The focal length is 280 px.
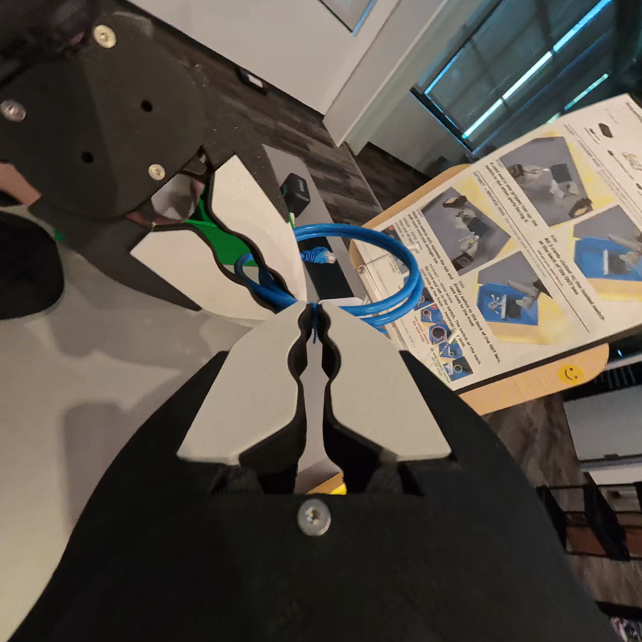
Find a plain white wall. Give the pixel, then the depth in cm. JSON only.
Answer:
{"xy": [236, 29], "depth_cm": 222.5}

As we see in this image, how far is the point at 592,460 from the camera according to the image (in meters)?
3.15

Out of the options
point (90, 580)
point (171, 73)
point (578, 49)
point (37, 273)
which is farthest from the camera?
point (578, 49)

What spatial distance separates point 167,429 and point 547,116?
7348 millimetres

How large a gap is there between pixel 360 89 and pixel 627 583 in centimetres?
531.8

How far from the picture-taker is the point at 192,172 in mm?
125

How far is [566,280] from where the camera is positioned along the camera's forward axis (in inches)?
14.18

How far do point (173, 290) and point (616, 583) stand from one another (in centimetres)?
415.2

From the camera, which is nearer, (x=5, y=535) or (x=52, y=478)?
(x=5, y=535)

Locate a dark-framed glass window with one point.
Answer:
[527, 69]

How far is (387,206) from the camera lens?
3.30 metres

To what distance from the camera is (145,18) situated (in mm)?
1976

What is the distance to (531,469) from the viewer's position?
95.73 inches

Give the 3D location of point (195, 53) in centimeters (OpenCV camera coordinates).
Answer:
(-97.8, -206.4, 216.9)

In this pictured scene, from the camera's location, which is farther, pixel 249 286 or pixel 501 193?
pixel 501 193

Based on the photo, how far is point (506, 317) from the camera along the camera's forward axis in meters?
0.39

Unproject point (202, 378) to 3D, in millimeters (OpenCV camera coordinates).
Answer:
(-36, 18, 85)

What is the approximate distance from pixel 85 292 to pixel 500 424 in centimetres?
298.5

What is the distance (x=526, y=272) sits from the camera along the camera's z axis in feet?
1.24
